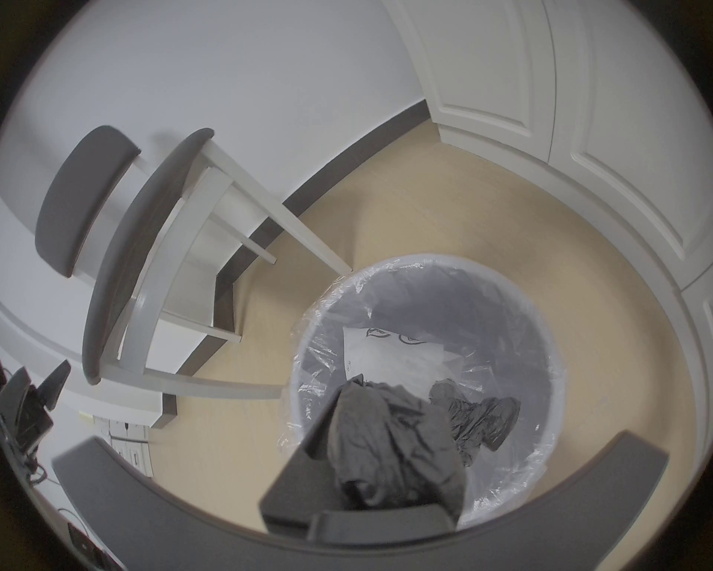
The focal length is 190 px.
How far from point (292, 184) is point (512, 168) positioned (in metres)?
0.733

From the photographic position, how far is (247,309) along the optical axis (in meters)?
0.694

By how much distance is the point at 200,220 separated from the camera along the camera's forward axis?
206 millimetres

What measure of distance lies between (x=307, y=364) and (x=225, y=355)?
2.317ft

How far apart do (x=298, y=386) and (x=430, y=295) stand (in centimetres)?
15.8

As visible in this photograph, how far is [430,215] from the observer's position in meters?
0.467

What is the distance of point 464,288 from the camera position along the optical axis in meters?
0.151

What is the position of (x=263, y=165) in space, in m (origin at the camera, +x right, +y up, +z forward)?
(-0.330, 0.427, 0.567)

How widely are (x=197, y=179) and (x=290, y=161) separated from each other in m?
0.503

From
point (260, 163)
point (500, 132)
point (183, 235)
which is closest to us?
point (183, 235)

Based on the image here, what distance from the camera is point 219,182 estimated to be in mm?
217

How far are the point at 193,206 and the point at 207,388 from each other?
0.282 m

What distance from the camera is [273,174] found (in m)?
0.607

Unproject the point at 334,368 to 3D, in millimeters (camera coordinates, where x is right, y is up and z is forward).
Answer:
(-24, -88, 197)

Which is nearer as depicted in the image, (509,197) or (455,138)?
(509,197)

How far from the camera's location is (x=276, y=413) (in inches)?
18.06

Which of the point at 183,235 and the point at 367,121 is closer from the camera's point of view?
the point at 183,235

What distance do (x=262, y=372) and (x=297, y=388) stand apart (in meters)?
0.461

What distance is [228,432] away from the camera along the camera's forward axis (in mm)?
507

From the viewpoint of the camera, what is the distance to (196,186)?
0.196m

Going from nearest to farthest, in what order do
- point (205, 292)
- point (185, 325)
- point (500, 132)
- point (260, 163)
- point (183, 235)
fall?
point (183, 235) → point (500, 132) → point (185, 325) → point (260, 163) → point (205, 292)

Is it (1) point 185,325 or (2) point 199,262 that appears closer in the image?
(1) point 185,325

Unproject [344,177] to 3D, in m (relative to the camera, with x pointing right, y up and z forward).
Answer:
(-0.050, 0.449, 0.730)
